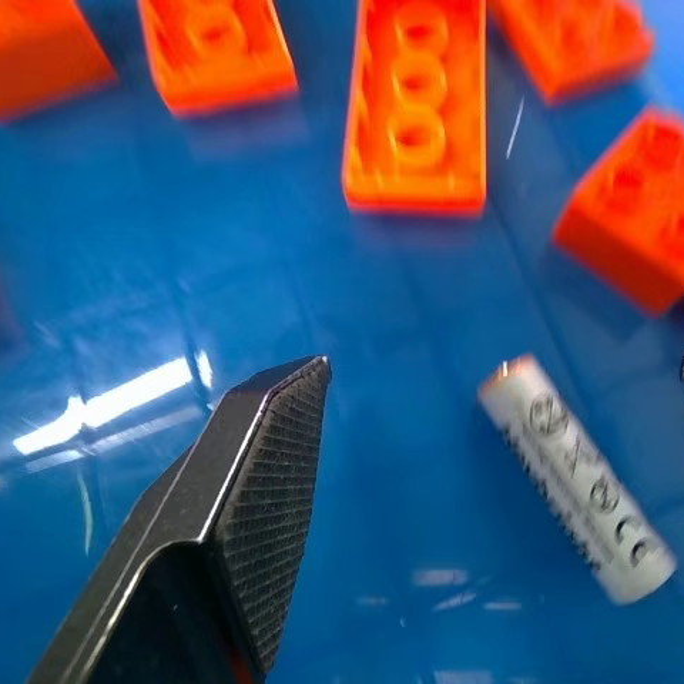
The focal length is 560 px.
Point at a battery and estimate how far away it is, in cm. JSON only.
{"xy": [627, 556], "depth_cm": 10.3}
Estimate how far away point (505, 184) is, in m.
0.137
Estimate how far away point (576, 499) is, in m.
0.105
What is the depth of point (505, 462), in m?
0.120
